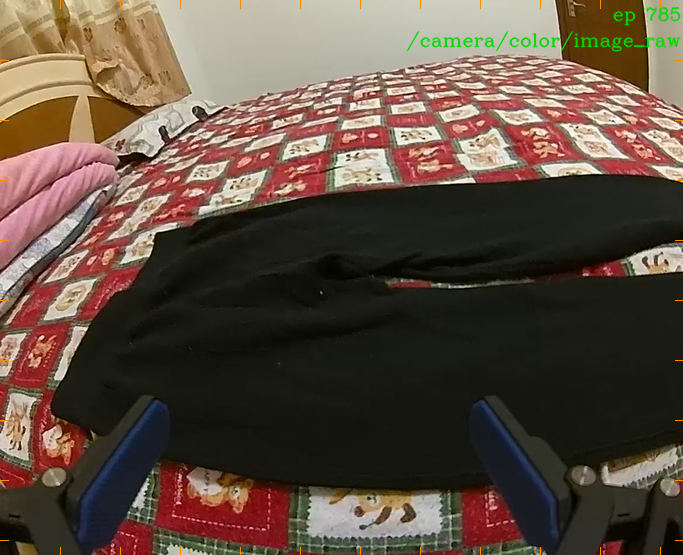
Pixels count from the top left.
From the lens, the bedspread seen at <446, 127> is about 0.594 metres away.
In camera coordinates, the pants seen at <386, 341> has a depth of 0.235 metres.
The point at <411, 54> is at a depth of 1.942 metres.
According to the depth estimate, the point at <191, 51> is 1.813 metres from the camera.
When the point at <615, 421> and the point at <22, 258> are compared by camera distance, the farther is the point at <22, 258>.
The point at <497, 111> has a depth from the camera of 0.582 metres.
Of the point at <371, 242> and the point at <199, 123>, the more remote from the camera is the point at <199, 123>.
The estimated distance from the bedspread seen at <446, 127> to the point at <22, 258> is 0.795 metres.
